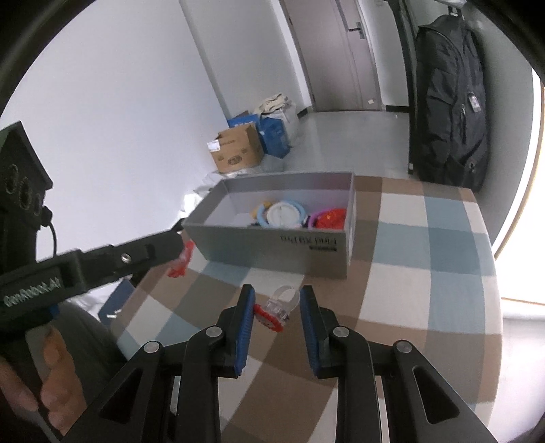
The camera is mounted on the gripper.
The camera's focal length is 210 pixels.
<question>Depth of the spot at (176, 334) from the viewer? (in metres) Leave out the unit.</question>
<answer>0.191</answer>
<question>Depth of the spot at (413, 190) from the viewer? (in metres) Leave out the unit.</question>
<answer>0.249</answer>
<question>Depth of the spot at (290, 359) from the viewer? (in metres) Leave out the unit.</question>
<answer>0.151</answer>
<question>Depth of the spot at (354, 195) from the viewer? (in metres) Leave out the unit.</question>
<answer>0.207</answer>
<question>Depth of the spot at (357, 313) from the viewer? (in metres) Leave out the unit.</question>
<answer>0.163</answer>
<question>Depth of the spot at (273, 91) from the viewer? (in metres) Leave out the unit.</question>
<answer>1.622</answer>
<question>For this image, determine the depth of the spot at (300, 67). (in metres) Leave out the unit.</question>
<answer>1.815</answer>
